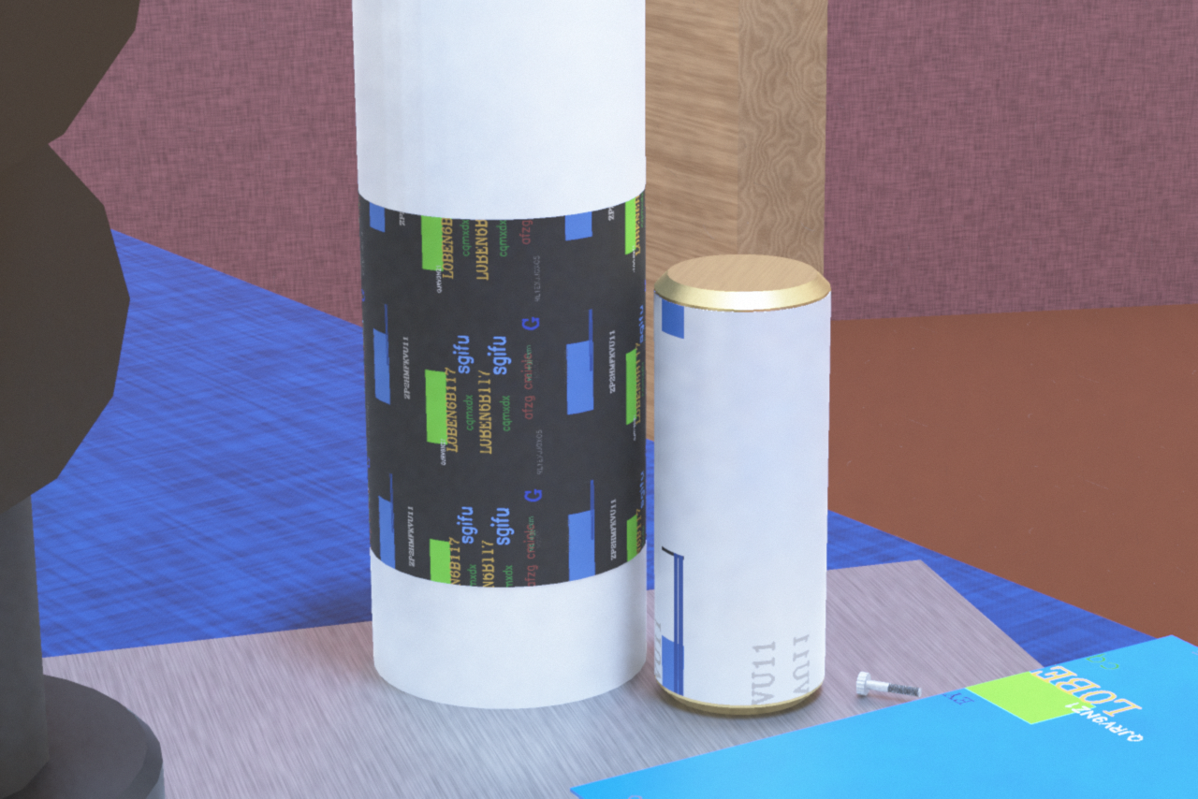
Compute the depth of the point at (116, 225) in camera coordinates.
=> 3.428 metres
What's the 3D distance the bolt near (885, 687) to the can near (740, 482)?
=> 0.087 metres
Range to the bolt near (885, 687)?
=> 0.901 metres
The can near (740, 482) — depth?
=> 0.866 metres
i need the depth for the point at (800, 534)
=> 0.877 metres
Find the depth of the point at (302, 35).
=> 3.394 metres
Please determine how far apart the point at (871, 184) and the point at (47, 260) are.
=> 2.894 metres
